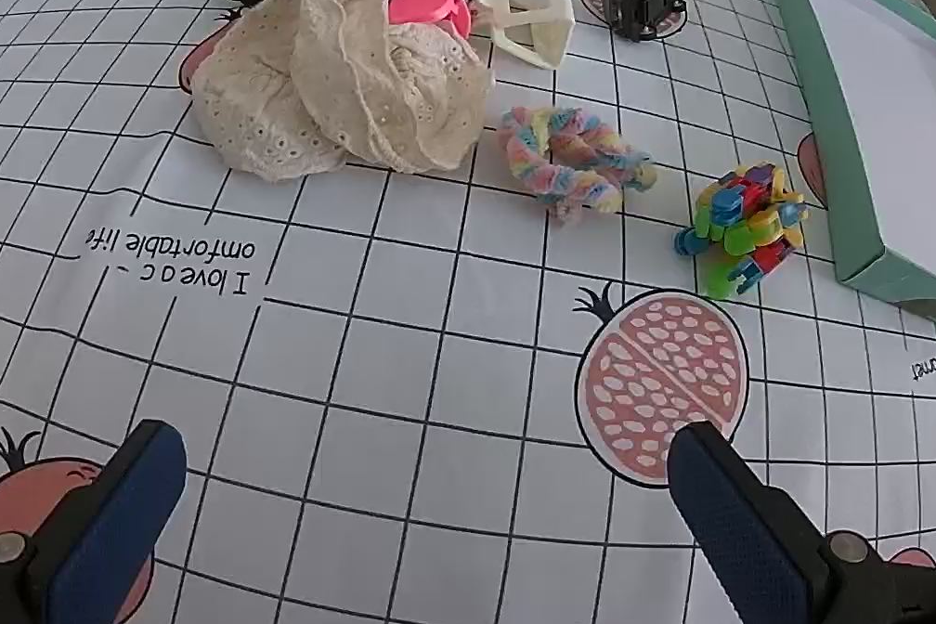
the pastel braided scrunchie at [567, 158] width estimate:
4.8 centimetres
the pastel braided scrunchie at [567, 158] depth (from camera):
18.8 centimetres
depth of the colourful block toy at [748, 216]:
16.9 centimetres
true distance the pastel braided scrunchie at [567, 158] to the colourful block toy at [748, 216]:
6.6 centimetres
